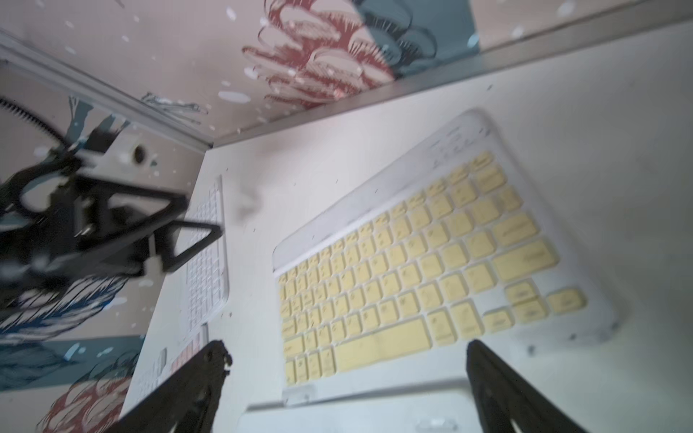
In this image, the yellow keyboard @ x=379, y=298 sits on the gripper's right.
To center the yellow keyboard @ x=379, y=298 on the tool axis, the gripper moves 2.5 cm right and 5.1 cm down.
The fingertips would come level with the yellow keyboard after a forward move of 7.8 cm.
